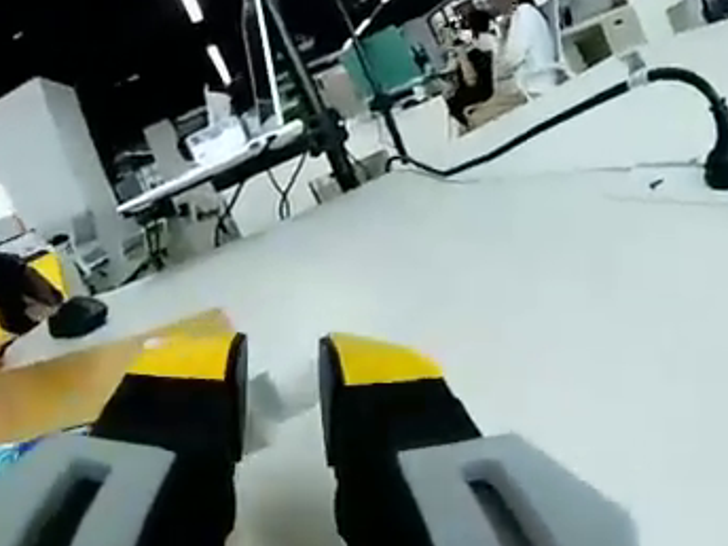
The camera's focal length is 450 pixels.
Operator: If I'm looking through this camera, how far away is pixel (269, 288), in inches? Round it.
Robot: 15 in
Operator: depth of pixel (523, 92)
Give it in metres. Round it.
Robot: 2.14 m
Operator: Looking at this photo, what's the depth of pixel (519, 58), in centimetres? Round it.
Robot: 215 cm
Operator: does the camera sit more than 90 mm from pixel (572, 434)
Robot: Yes
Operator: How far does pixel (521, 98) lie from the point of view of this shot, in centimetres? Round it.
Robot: 218 cm
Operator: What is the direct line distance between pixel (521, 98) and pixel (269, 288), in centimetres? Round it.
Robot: 223 cm
